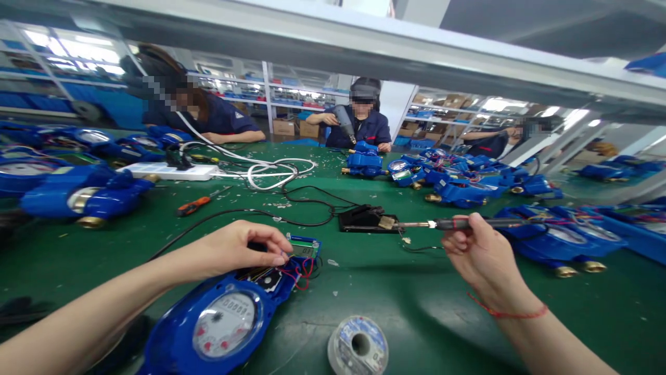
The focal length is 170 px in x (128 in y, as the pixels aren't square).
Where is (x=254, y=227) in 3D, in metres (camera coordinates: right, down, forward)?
(-0.097, 0.060, 0.197)

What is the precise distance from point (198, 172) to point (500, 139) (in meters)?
2.126

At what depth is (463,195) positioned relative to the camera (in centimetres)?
50.6

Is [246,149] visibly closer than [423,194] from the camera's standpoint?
No

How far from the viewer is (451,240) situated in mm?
236

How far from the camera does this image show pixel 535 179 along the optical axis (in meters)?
0.673

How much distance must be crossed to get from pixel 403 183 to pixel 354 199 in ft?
0.749

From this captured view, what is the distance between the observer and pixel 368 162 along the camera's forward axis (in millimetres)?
675

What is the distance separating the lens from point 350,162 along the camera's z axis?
26.07 inches

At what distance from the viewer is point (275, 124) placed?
13.203 ft

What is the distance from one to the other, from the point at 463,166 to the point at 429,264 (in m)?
0.645

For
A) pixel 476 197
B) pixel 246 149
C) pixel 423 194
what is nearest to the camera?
pixel 476 197

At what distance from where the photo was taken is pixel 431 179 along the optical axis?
63.1 centimetres

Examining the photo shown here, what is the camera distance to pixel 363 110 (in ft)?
3.517

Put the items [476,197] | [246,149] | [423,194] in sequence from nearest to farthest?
1. [476,197]
2. [423,194]
3. [246,149]

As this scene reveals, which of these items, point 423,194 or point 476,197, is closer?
point 476,197

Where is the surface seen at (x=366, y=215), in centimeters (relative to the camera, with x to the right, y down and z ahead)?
(7.0, 7.9, 38.4)

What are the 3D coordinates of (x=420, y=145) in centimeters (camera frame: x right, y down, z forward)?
(238.2, -166.5, 471.1)

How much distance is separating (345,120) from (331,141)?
42.2cm

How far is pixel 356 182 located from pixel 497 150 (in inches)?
60.28

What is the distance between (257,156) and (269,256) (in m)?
0.744

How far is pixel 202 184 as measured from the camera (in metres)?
0.510
